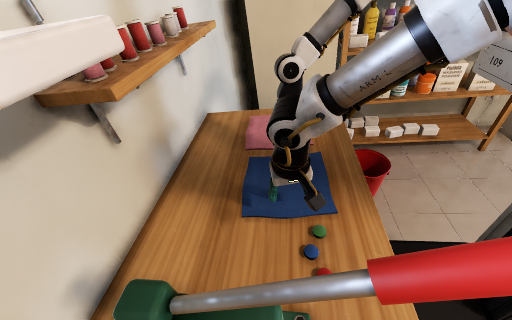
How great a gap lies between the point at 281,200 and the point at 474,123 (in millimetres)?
2421

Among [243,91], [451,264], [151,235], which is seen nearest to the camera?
[451,264]

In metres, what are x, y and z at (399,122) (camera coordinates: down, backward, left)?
(-0.333, -1.943, -1.275)

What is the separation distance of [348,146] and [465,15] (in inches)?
20.54

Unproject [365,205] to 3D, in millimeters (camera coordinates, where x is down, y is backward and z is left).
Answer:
(103, -496, -249)

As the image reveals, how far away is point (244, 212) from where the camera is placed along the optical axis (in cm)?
51.9

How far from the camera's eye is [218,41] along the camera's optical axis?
3.785ft

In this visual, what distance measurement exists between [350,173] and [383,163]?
1.09 meters

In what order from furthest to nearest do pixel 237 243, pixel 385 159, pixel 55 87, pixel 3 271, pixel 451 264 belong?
pixel 385 159, pixel 237 243, pixel 55 87, pixel 3 271, pixel 451 264

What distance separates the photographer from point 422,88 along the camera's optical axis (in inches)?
60.03

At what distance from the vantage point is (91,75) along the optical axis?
321 millimetres

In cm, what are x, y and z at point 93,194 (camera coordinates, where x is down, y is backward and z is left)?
(6.5, -41.0, 30.5)

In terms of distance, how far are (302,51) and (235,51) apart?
3.835 ft

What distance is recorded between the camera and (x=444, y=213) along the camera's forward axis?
137.5 cm

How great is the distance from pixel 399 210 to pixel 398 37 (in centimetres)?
154.2

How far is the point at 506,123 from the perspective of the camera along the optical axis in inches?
71.35

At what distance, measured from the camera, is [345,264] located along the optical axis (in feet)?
1.33

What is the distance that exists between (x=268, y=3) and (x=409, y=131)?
57.66 inches

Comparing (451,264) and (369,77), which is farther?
(369,77)

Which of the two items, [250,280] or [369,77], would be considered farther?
[250,280]

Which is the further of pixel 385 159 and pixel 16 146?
pixel 385 159

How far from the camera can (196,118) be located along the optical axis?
860 mm

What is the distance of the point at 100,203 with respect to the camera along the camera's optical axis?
1.391 feet
